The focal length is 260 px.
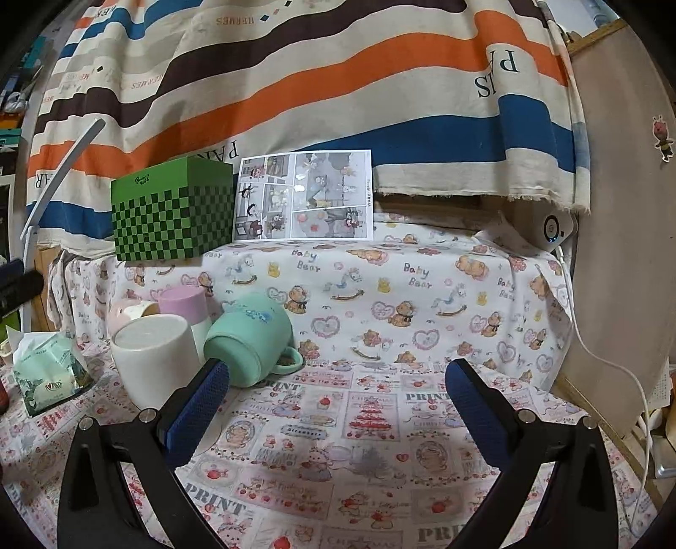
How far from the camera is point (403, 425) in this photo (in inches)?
8.76

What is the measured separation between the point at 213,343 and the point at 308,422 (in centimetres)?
12.9

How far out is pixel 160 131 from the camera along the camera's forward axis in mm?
306

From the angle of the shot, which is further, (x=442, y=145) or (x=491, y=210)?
(x=491, y=210)

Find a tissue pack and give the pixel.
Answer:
[47,376]

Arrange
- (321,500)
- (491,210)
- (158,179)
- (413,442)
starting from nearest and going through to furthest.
(321,500)
(413,442)
(158,179)
(491,210)

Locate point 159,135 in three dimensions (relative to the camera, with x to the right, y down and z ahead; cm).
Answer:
(-30.5, -25.6, 31.1)

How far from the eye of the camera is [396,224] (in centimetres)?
39.9

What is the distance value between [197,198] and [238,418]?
0.27m

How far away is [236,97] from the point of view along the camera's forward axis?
35.5cm

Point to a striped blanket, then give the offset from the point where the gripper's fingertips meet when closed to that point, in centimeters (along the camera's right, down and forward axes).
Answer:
(296,85), offset (-7.2, -37.5, 21.1)

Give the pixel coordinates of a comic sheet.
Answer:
[304,197]

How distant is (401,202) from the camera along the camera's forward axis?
1.322 feet

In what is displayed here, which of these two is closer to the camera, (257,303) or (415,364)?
(257,303)

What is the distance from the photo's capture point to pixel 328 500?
0.468 ft

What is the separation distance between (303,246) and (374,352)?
0.17 metres

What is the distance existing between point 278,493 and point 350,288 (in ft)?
0.76

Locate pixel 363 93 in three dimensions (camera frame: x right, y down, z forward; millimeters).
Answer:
(40, -304, 331)

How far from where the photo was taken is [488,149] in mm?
271

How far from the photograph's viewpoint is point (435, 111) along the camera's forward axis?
27.2 cm

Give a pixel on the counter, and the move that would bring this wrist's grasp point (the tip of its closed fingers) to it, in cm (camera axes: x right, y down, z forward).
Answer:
(380, 422), offset (4.1, 9.9, 10.0)
